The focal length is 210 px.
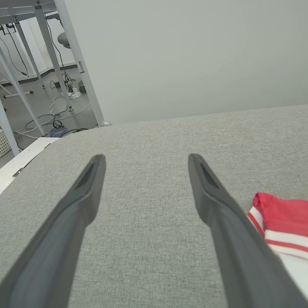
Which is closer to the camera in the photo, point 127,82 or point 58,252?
point 58,252

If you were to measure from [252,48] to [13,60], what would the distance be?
8.047ft

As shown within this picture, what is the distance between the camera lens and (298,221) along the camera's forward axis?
0.610ft

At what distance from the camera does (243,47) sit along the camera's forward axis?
0.533 meters

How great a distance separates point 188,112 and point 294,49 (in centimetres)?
30.4

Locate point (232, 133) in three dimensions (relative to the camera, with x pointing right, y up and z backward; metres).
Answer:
(0.121, 0.032, -0.330)

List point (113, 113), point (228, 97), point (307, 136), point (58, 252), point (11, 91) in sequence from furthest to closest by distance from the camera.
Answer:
point (11, 91) → point (113, 113) → point (228, 97) → point (307, 136) → point (58, 252)

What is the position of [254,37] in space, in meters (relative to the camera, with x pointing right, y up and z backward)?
(0.247, 0.287, -0.516)

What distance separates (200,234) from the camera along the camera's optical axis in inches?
8.15

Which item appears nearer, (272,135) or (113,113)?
(272,135)

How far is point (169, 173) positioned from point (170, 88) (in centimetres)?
41.0

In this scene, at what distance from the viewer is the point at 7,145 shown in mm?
1156

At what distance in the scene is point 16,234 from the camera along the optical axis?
0.817ft

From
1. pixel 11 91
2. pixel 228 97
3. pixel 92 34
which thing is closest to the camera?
pixel 92 34

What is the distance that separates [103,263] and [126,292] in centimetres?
3.6

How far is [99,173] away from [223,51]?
567 millimetres

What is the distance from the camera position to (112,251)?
20.9 centimetres

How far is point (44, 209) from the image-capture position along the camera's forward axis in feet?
0.900

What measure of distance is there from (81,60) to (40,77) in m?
2.046

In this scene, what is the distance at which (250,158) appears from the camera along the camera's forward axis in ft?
0.906

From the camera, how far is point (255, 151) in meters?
0.284

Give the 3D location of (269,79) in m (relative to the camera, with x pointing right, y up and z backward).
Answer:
(0.312, 0.202, -0.574)

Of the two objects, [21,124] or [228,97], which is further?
[21,124]
